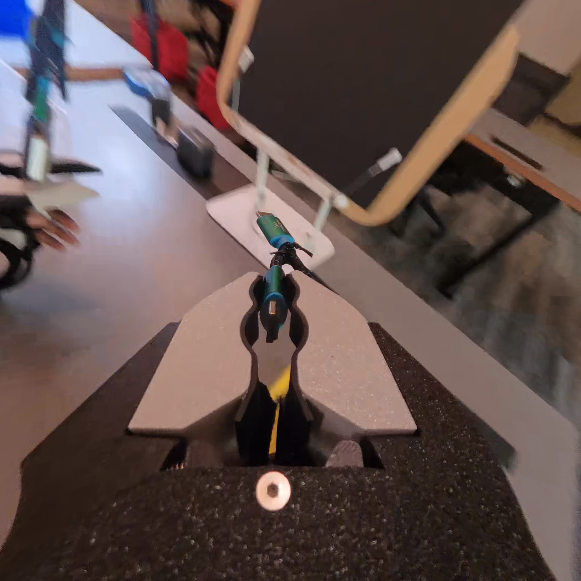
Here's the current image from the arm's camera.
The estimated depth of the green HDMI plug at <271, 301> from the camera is 12.1cm.
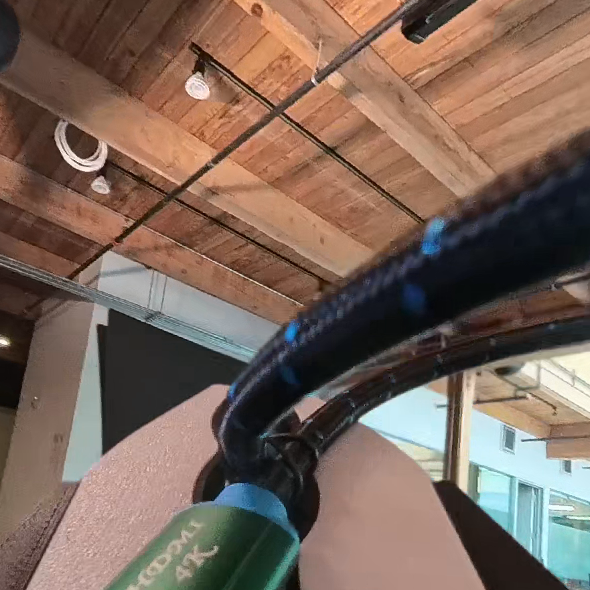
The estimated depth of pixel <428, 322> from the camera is 5.3cm.
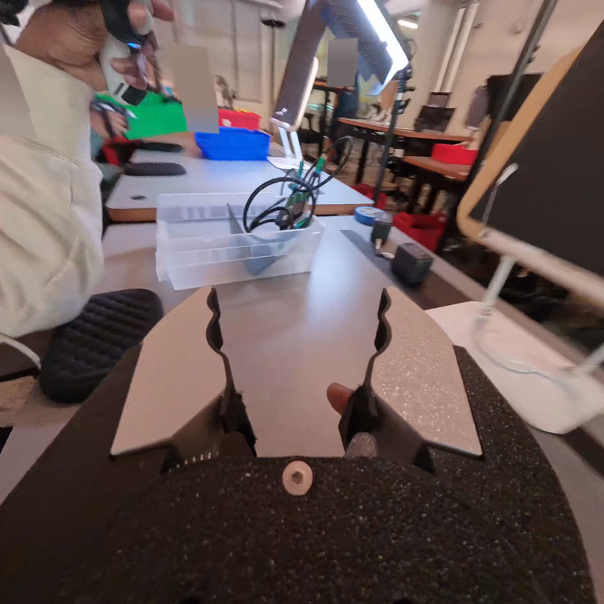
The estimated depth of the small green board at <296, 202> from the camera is 53.2cm.
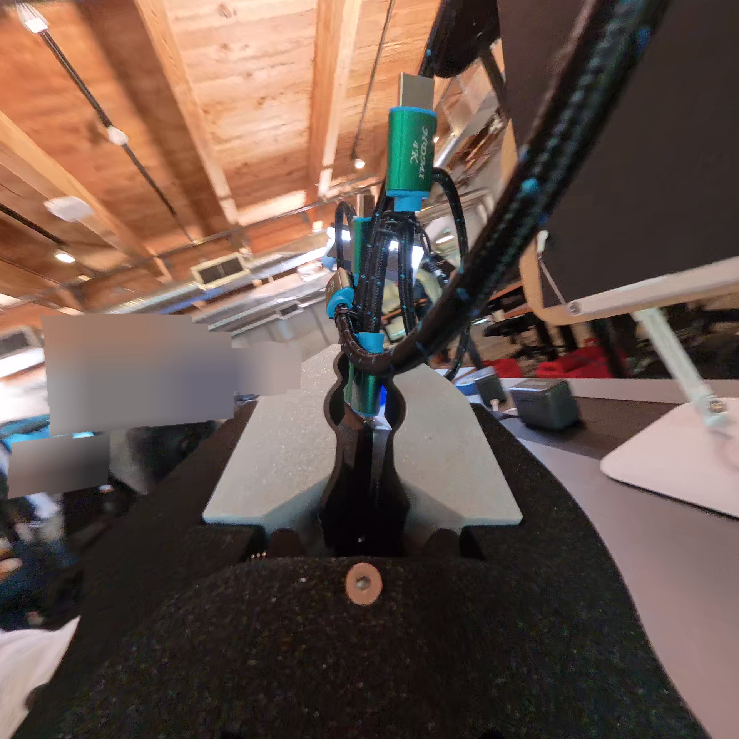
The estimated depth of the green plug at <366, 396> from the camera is 12.2cm.
